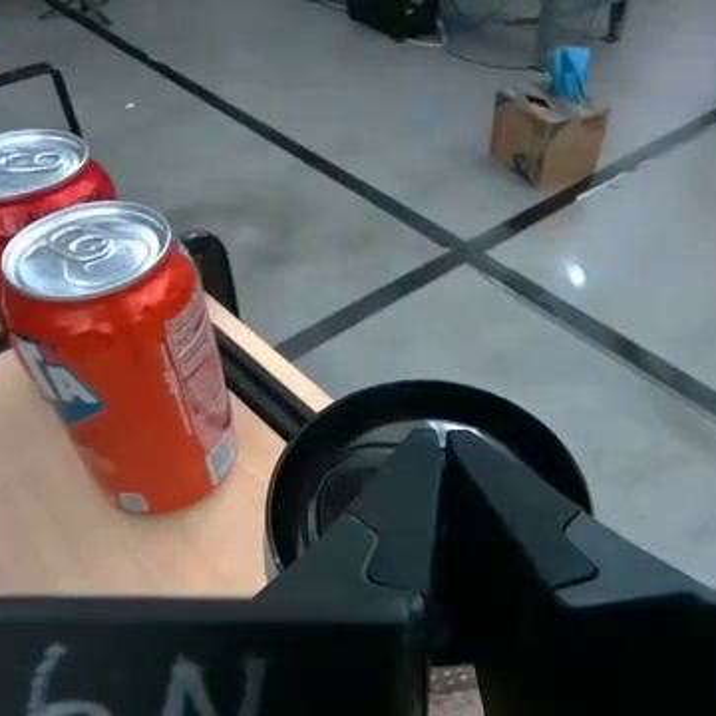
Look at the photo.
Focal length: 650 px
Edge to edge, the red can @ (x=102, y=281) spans 2.4 in.
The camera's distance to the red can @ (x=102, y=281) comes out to 8.0 in.
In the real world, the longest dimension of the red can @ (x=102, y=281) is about 4.9 in.
